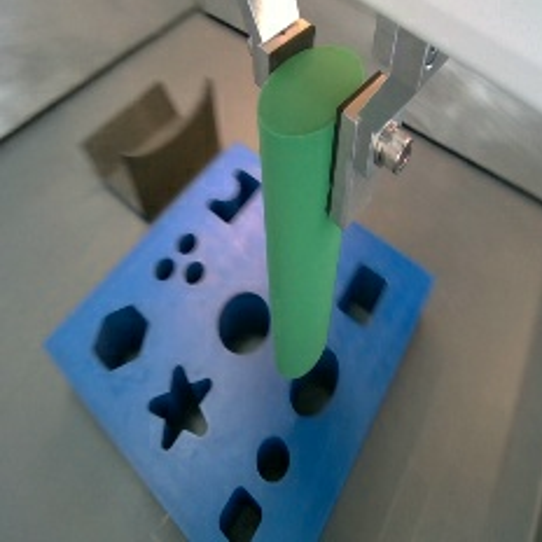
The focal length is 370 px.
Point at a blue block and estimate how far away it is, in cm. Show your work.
Pixel: (171, 353)
Edge pixels: (136, 248), (358, 452)
Size in pixels = √((358 - 136)² + (452 - 248)²) = 301 px
Actual size ≈ 22.4 cm
Distance = focal length × actual size / size in pixels = 370 × 22.4 / 301 = 27.5 cm
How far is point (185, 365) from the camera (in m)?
0.274
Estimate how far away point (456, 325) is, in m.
0.346
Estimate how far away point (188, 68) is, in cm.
54.6
